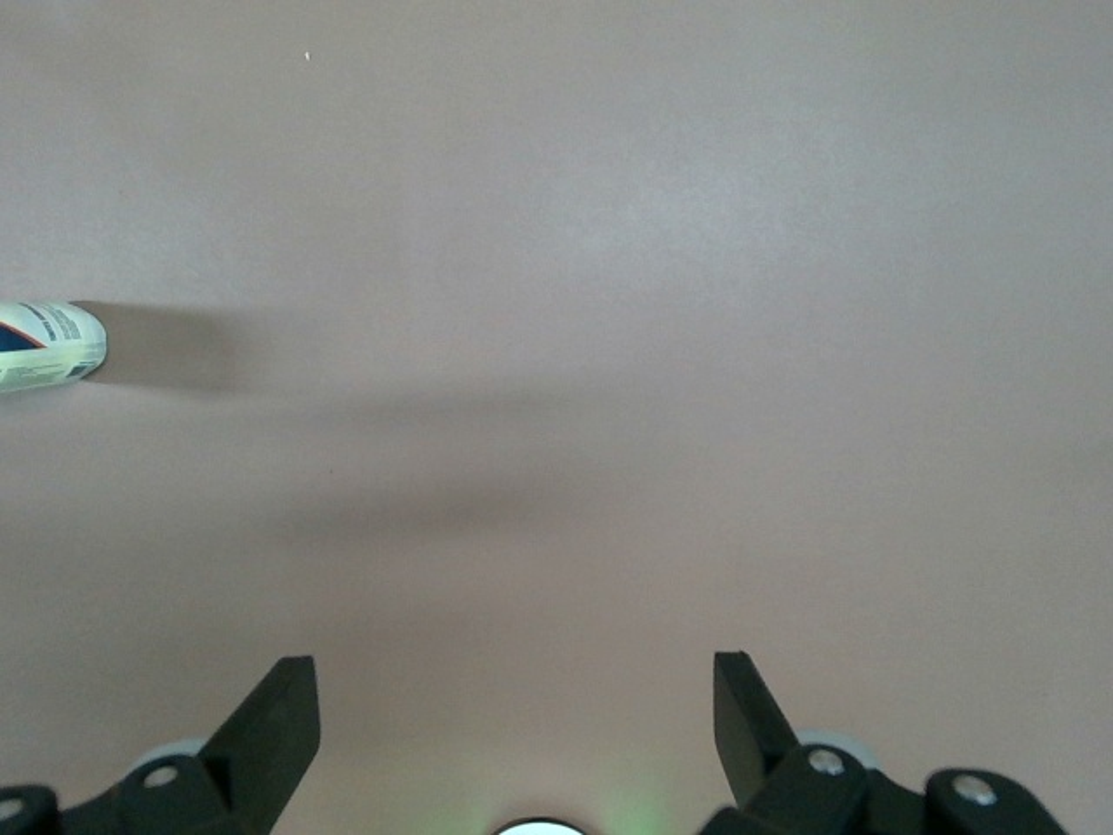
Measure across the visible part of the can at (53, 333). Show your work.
Physical size: about 7.0 cm
Opposite edges: (53, 303), (53, 385)
Apparent size = 385 - 303 = 82 px
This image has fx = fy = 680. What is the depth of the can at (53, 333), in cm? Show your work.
Depth = focal length * physical size / apparent size = 680 * 7.0 / 82 = 58.0 cm
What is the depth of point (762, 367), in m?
0.612
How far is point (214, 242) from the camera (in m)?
0.601
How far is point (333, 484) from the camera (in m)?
0.643
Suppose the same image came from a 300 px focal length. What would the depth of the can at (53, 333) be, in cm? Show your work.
Depth = focal length * physical size / apparent size = 300 * 7.0 / 82 = 25.6 cm
